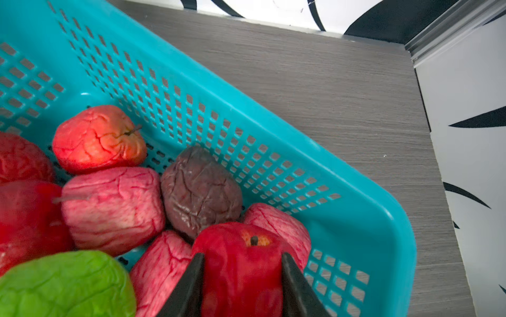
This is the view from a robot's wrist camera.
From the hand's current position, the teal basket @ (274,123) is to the right.
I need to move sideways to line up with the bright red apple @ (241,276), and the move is 0.2 cm to the left.
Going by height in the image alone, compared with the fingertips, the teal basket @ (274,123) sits higher.
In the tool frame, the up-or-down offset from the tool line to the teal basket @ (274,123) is 5.6 cm up.
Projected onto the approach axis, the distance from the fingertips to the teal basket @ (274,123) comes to 5.1 cm.
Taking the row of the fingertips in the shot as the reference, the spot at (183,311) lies below it.
